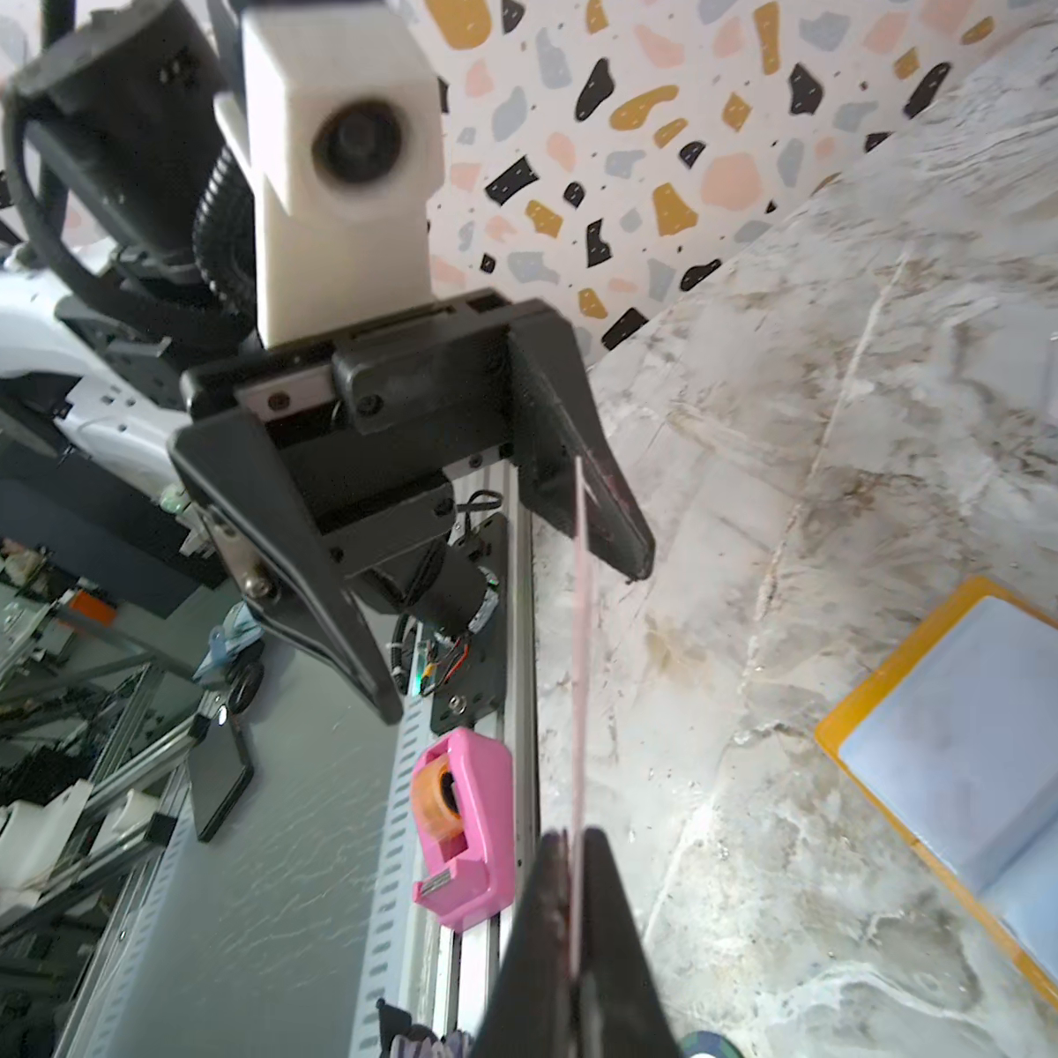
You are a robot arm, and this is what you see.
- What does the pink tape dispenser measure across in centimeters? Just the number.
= 5.7
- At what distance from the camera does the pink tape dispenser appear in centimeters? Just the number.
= 36.5
